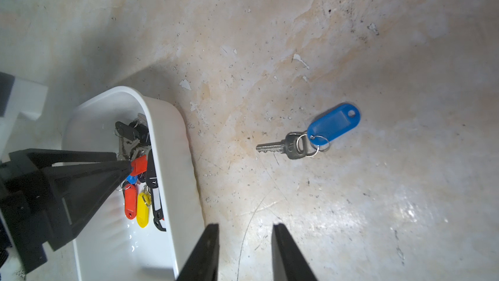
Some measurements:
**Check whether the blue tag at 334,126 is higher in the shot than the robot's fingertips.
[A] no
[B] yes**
B

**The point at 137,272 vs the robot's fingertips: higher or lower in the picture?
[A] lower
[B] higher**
A

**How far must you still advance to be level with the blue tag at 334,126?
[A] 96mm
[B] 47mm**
A

